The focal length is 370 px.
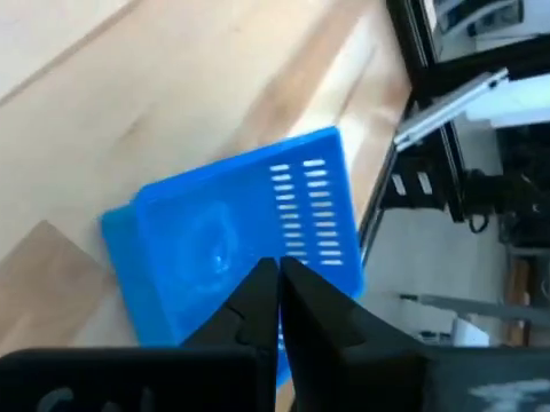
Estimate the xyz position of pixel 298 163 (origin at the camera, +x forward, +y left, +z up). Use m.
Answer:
(0.253, -0.015, 0.029)

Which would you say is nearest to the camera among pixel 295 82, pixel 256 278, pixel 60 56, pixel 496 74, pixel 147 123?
pixel 256 278

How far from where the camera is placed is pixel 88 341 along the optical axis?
0.161 m

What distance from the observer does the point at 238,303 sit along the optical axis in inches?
2.92

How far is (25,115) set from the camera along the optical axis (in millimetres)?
144

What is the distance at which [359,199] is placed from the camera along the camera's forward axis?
387 millimetres

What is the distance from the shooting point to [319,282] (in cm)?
8.7

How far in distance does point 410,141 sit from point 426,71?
0.358 ft

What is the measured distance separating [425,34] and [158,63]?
428 millimetres

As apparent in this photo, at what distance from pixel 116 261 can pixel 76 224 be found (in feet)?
0.081

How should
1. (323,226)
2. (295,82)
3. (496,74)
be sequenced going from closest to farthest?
(323,226) < (295,82) < (496,74)

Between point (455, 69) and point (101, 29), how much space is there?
45.6 centimetres

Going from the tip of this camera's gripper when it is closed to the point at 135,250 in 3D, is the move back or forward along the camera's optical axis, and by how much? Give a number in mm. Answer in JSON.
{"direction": "forward", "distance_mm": 46}

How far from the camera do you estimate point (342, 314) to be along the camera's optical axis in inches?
2.79

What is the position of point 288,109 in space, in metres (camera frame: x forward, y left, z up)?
(0.292, -0.010, 0.075)

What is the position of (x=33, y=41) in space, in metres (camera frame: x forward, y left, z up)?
(0.147, 0.101, 0.069)

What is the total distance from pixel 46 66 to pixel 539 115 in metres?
4.110

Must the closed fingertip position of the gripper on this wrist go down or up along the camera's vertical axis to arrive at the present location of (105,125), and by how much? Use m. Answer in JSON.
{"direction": "up", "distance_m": 0.059}

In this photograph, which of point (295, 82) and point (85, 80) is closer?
point (85, 80)

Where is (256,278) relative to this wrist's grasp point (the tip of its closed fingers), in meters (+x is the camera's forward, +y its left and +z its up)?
(-0.021, 0.005, 0.003)

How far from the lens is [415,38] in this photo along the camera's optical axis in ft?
1.606

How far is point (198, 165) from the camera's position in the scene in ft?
0.712

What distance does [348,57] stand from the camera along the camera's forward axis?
14.88 inches

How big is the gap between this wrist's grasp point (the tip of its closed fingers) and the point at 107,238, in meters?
0.098

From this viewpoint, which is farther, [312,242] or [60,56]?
[312,242]

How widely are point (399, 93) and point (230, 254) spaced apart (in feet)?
1.191

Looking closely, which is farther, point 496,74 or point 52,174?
point 496,74
